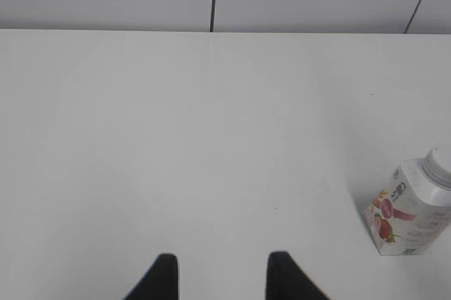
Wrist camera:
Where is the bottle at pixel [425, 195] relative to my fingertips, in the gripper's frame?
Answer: 184 mm to the right / 76 mm down / 224 mm forward.
